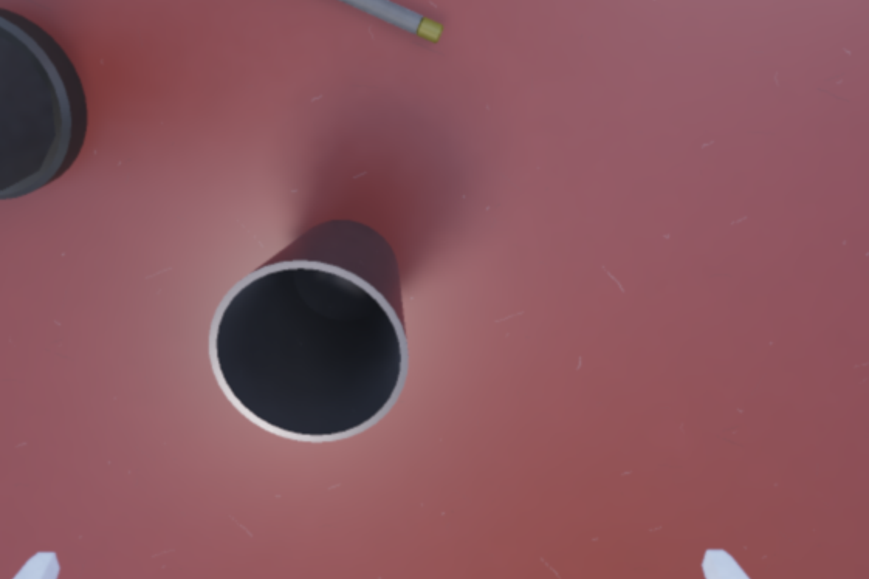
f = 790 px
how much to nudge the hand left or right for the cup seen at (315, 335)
3.8cm to the left
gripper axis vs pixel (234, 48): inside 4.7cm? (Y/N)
N
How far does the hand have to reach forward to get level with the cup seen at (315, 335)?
24.5cm
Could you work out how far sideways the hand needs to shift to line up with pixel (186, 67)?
9.6cm to the left
